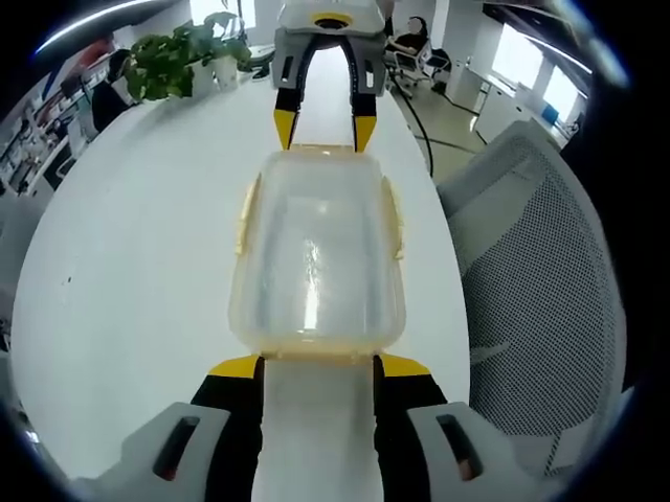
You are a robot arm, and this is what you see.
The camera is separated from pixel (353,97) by 0.165 m.
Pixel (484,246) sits 0.233 m from the camera.
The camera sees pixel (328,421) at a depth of 0.149 m.
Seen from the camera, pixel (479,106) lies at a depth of 2.351 m.
